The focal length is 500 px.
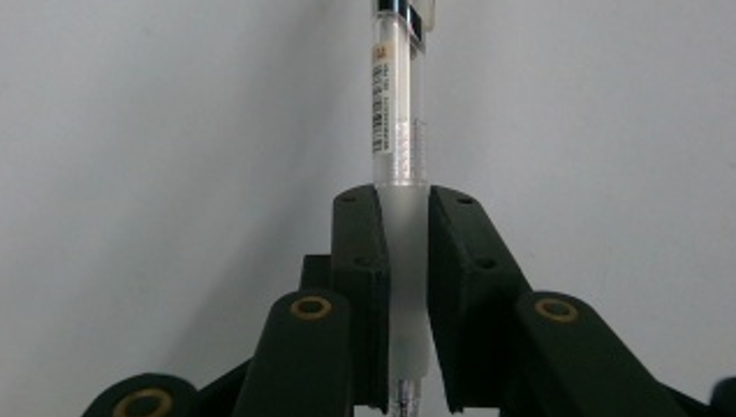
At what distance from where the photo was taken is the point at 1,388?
145 mm

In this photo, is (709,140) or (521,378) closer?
(521,378)

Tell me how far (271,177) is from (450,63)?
0.227ft

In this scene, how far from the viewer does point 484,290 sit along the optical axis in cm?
7.2

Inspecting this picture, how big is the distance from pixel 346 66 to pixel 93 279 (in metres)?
0.103

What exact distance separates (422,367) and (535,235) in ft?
0.267

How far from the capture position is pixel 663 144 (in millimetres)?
164

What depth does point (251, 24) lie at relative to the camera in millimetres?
165

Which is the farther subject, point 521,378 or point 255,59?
point 255,59

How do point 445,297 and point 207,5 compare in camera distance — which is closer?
point 445,297

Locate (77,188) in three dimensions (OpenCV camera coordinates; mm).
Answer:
(-91, -6, 155)

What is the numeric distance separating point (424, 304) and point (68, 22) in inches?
6.03

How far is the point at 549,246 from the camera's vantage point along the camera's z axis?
6.20 inches

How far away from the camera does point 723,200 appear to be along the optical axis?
0.530ft

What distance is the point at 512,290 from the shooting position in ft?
0.236

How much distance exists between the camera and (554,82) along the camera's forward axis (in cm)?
16.6

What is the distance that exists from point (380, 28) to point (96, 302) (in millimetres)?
119

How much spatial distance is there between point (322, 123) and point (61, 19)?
95 mm

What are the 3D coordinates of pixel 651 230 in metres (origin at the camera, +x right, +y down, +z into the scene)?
(0.089, 0.007, 0.159)

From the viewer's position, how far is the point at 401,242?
91 millimetres

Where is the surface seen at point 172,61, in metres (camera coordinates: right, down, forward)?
(-0.064, -0.048, 0.162)
